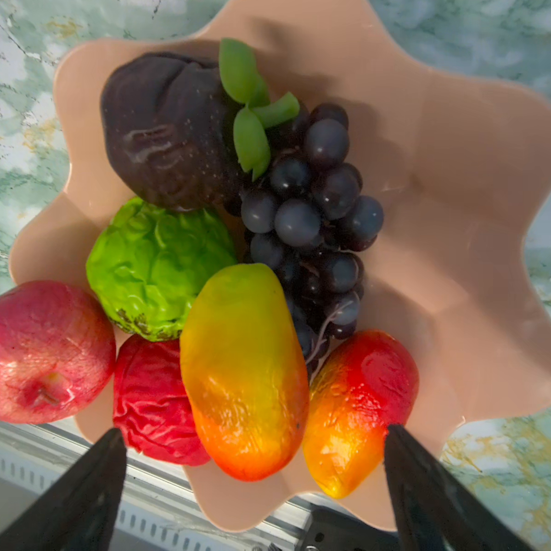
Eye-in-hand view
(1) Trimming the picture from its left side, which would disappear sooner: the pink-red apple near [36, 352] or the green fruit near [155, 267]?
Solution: the pink-red apple
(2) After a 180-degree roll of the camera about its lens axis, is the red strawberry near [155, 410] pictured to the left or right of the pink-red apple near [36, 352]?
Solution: left
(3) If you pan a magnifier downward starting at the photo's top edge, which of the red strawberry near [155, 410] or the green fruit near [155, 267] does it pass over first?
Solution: the green fruit
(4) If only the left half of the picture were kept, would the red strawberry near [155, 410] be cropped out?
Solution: no
